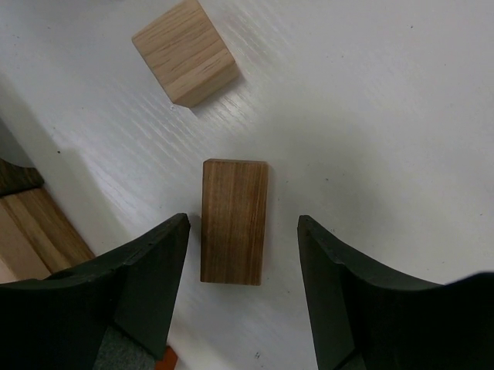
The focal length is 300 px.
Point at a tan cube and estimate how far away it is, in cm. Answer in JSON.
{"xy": [185, 52], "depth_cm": 11.5}
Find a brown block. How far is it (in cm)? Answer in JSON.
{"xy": [234, 221], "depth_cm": 13.9}
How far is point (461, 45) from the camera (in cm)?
14.0
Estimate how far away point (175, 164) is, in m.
0.15
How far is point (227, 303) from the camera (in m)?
0.16
